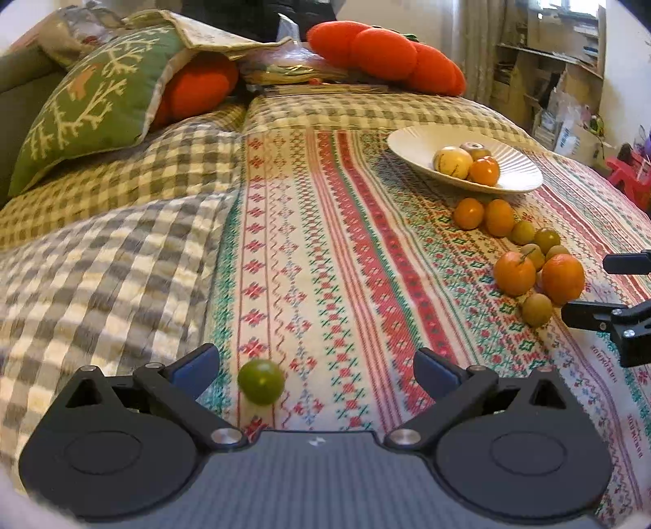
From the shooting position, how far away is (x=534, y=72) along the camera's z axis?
1637 millimetres

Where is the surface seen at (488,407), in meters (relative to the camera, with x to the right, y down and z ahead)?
(0.054, 0.040, 0.077)

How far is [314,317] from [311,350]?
0.028 meters

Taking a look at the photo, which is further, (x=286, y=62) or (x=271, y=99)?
(x=286, y=62)

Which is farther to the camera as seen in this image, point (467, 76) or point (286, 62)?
point (467, 76)

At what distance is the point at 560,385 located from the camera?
6.5cm

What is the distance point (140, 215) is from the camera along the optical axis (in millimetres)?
237

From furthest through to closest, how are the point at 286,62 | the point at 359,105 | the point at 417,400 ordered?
the point at 286,62
the point at 359,105
the point at 417,400

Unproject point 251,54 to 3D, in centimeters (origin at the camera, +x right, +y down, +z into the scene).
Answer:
(-14.2, -49.2, 52.4)

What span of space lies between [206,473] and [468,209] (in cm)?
30.1

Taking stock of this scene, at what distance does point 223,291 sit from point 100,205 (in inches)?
9.42

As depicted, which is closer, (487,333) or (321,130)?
(487,333)

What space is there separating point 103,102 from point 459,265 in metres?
0.474

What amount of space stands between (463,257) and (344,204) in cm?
13.8

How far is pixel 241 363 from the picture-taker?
0.187 metres

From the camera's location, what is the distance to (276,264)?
25.8 centimetres

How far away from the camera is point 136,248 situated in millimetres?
204

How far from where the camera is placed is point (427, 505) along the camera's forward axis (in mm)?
39

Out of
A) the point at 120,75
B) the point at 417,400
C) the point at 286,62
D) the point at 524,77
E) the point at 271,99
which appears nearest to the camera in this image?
the point at 417,400

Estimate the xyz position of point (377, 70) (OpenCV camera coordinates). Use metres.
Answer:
(0.116, -0.394, 0.470)

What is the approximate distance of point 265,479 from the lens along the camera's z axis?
0.155ft

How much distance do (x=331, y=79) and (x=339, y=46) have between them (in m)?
0.108

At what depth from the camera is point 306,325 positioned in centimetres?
20.9
